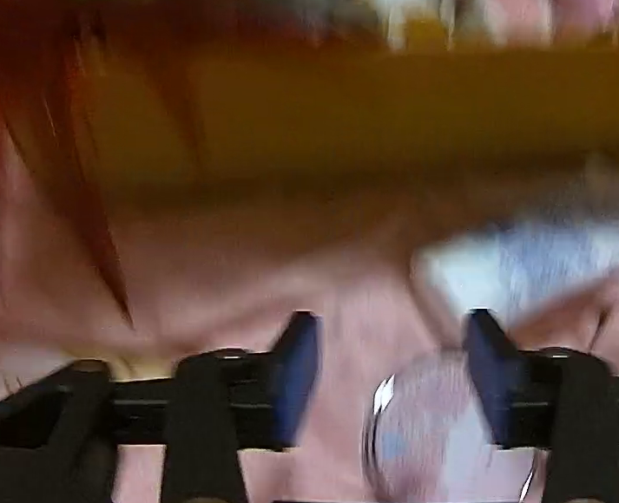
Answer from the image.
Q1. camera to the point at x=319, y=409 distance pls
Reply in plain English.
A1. Approximately 22.9 centimetres.

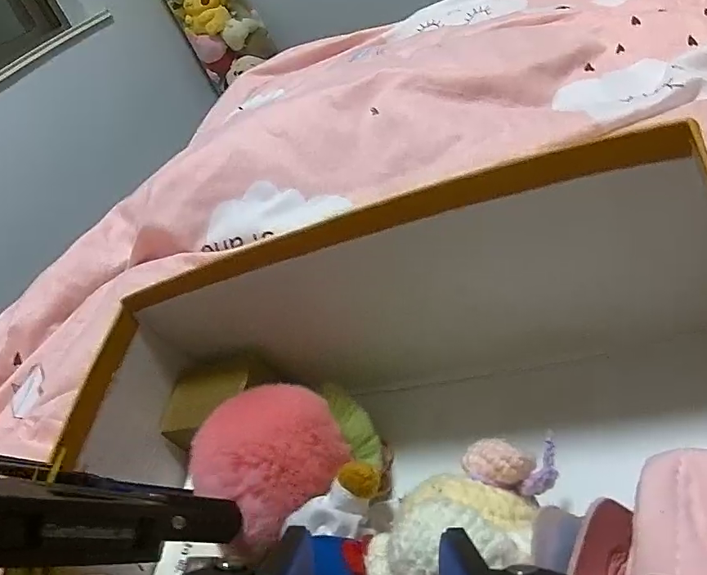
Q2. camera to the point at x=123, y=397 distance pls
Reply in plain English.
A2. Approximately 31.2 centimetres.

